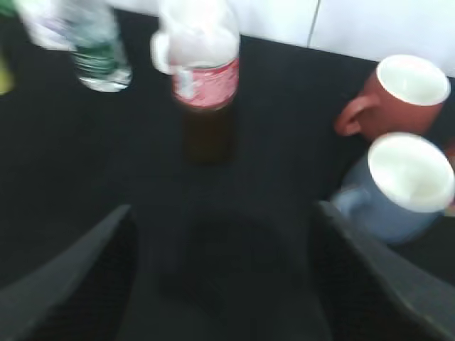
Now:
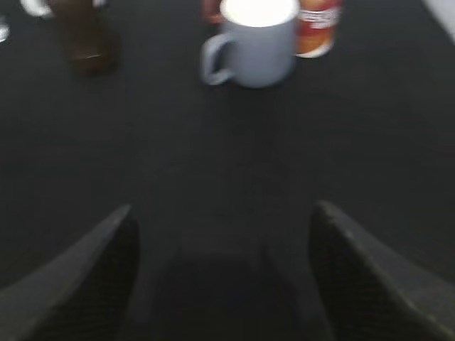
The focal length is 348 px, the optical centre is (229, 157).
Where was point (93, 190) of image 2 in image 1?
[180, 332]
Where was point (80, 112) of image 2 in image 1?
[185, 219]
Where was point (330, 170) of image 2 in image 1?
out of view
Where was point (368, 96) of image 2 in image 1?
out of view
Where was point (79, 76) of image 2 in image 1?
[193, 169]
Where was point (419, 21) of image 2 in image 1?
out of view
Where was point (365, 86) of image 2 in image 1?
out of view
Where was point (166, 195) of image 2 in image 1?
out of view
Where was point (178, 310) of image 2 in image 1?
out of view
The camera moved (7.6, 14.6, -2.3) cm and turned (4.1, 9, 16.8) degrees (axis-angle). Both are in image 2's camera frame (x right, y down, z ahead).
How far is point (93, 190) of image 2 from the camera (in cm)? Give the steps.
Same point in image 1: (180, 332)
Lens distortion: small
Corrected for the turn = (180, 332) rotated by (-4.1, -9, -16.8) degrees = (181, 384)
Disparity in y = 384 - 190 = 194 px
Pixels from centre = 384 - 157 = 227 px
Depth = (focal length × move down - pixels from centre × move ahead) / disparity = (348 × 14.6 - 227 × (-2.3)) / 194 = (5080.8 - (-522.1)) / 194 = 5602.9 / 194 = 28.9 cm
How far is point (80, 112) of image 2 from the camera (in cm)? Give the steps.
Same point in image 1: (185, 219)
Lens distortion: small
Corrected for the turn = (185, 219) rotated by (-4.1, -9, -16.8) degrees = (152, 266)
Disparity in y = 266 - 112 = 154 px
Pixels from centre = 266 - 157 = 109 px
Depth = (focal length × move down - pixels from centre × move ahead) / disparity = (348 × 14.6 - 109 × (-2.3)) / 154 = (5080.8 - (-250.7)) / 154 = 5331.5 / 154 = 34.6 cm
